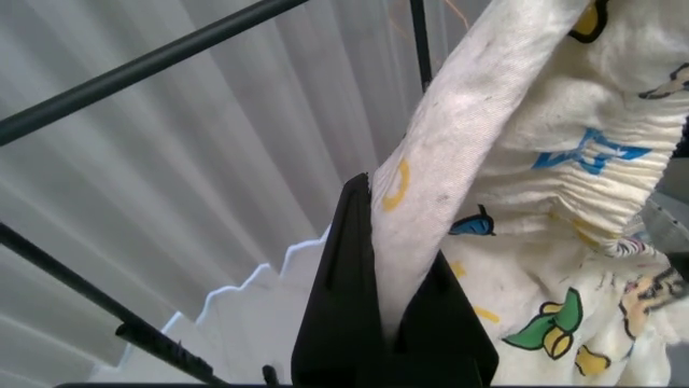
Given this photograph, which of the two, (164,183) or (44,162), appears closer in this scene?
(44,162)

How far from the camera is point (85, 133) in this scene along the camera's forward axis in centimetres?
97.1

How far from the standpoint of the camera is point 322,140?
4.258 feet

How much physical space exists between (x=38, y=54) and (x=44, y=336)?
3.292ft

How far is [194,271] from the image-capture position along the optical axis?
1.433 meters

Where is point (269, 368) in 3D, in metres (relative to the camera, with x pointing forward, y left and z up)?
(1.241, 0.263, -0.615)

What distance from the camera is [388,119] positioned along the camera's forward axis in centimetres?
137.8

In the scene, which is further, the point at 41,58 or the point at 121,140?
the point at 121,140

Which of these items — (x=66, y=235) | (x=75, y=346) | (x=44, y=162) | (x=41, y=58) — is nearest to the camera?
(x=41, y=58)

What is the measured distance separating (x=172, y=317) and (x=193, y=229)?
0.483m

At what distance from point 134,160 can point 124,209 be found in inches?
7.66

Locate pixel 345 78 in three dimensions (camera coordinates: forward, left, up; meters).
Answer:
(1.200, -0.007, 0.410)

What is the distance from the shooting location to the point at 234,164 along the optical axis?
4.056 feet

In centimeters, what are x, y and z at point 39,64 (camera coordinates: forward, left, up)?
(84.8, 75.3, 32.9)

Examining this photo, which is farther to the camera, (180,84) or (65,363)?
(65,363)

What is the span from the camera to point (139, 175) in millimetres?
1103

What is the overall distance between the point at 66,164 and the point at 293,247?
0.896 meters

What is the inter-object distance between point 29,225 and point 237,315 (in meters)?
0.774

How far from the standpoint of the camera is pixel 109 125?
987mm

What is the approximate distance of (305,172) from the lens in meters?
1.386

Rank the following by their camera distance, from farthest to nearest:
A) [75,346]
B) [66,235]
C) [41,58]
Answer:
[75,346]
[66,235]
[41,58]

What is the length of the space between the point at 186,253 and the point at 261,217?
320mm

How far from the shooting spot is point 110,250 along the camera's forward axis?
1.196 m
